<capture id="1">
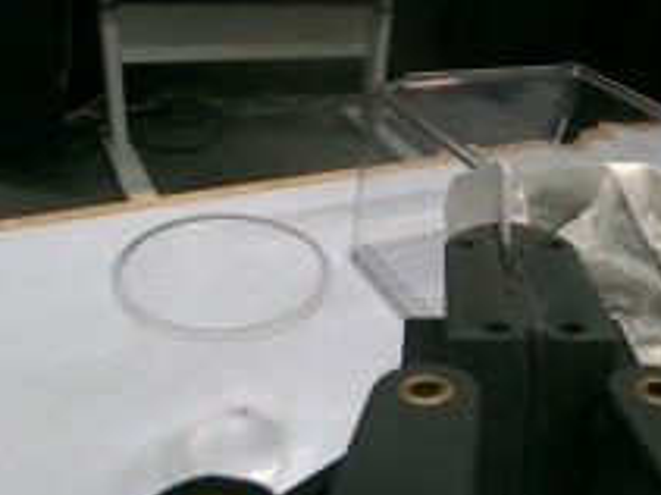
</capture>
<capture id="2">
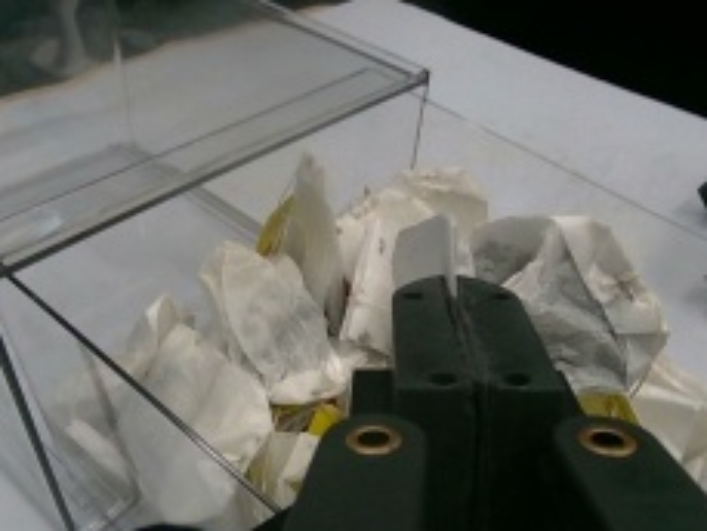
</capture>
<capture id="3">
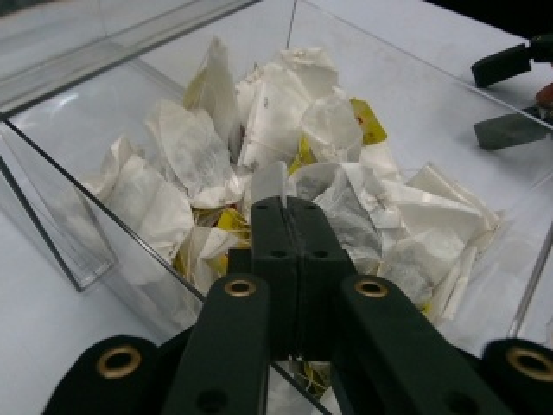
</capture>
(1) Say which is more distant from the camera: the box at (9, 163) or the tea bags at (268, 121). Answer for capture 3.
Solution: the tea bags
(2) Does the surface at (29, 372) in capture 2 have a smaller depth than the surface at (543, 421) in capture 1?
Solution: no
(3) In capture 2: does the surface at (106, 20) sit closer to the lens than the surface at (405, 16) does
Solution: yes
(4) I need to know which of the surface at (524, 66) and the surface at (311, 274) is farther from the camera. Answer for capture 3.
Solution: the surface at (524, 66)
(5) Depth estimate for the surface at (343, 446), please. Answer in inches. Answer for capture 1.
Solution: 12 inches
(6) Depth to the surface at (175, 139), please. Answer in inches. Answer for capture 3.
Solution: 6 inches
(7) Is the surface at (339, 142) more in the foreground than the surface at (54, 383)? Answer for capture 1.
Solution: no
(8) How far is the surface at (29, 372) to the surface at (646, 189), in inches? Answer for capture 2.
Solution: 14 inches
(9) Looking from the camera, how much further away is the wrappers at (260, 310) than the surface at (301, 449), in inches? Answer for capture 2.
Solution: 1 inch
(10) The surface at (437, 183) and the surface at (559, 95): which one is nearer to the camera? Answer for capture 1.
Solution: the surface at (437, 183)
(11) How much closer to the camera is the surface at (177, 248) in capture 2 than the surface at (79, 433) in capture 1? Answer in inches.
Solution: 3 inches
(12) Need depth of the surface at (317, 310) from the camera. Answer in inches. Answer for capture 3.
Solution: 3 inches
